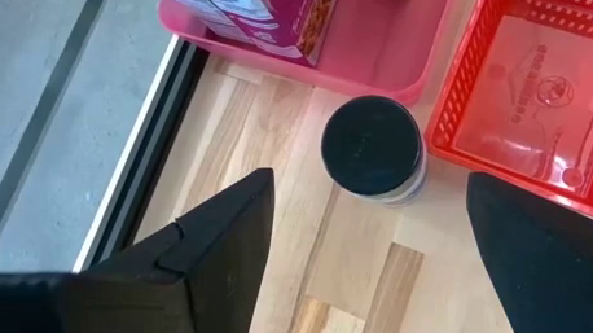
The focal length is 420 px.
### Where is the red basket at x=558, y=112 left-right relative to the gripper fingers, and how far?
Right 13.6 cm.

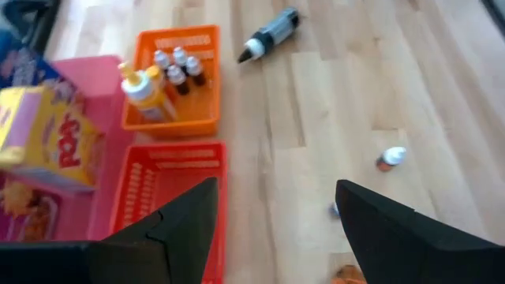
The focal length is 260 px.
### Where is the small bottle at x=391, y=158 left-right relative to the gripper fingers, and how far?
Right 14.1 cm.

